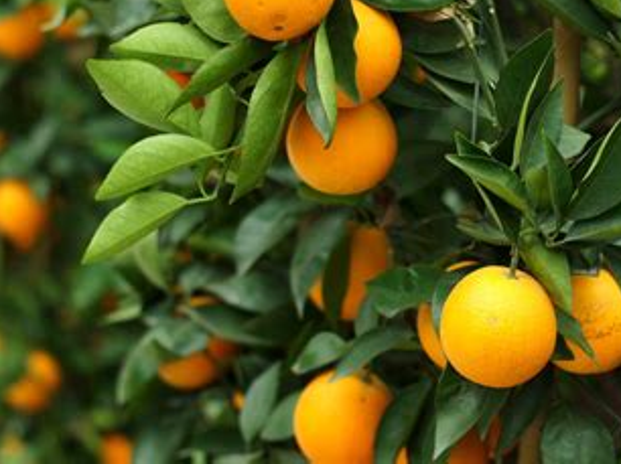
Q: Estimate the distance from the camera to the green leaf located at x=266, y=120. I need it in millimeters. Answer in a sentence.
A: The distance between the camera and the green leaf located at x=266, y=120 comes out to 1193 mm.
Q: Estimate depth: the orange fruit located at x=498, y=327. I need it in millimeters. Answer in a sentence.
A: The z-distance from the camera to the orange fruit located at x=498, y=327 is 1149 mm.
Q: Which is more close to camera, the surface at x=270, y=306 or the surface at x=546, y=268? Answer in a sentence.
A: Weighing the surface at x=270, y=306 against the surface at x=546, y=268 for camera distance, the nearer is the surface at x=546, y=268.
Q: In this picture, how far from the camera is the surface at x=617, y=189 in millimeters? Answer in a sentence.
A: The camera sees the surface at x=617, y=189 at a depth of 1184 mm.
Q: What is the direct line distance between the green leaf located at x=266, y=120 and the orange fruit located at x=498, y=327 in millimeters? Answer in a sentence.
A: The distance of the green leaf located at x=266, y=120 from the orange fruit located at x=498, y=327 is about 188 mm.
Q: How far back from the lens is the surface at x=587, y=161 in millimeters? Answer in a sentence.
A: From the lens, the surface at x=587, y=161 is about 1211 mm away.
